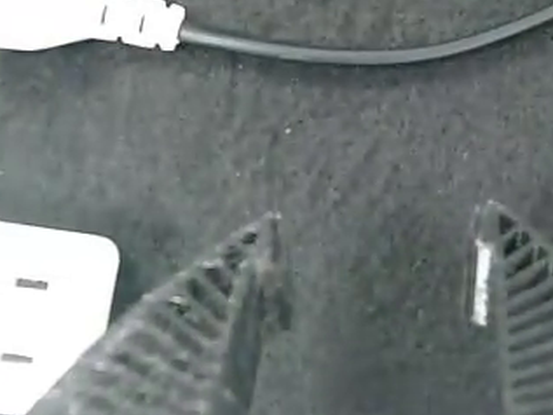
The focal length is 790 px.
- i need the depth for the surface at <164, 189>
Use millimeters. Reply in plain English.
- About 155 mm from the camera.
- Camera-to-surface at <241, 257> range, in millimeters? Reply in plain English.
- Depth: 119 mm.
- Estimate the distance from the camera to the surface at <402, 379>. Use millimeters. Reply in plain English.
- Its depth is about 151 mm.
